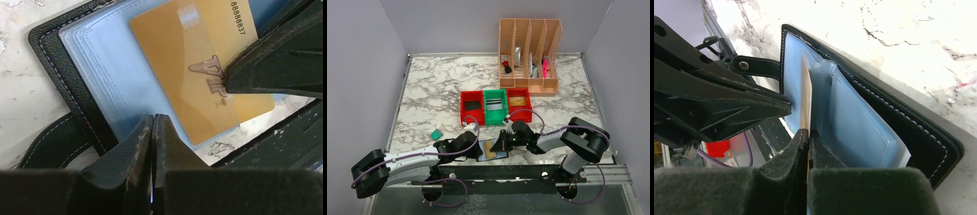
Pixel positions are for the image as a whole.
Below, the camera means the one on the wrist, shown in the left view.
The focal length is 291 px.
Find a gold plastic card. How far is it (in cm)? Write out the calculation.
Position in the image: (192, 47)
Endpoints: (160, 83), (257, 37)
Span in pixels = √((257 - 160)² + (83 - 37)²) = 107 px
Real span ≈ 5.5 cm
Depth = focal length · real span / span in pixels = 291 · 5.5 / 107 = 15.0 cm
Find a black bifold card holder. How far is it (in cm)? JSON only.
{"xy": [98, 77], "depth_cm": 13.1}
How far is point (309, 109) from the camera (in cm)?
23.2
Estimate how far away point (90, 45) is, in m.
0.126
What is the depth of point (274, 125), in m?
0.216
